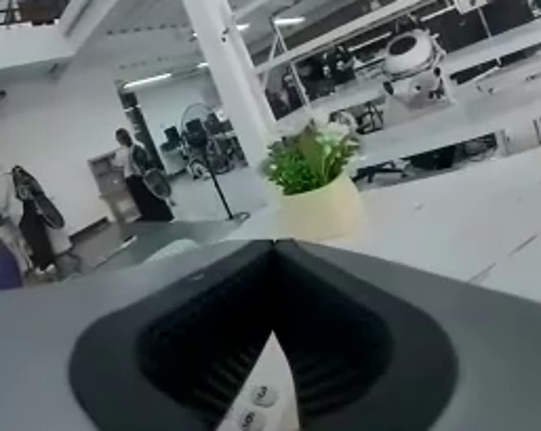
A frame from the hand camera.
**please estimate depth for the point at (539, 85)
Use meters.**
approx. 1.52 metres

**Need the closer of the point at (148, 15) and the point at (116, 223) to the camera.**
the point at (148, 15)

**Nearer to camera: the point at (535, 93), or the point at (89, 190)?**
the point at (535, 93)

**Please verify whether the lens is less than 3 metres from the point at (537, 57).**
yes

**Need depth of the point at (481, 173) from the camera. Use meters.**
approx. 0.42 metres

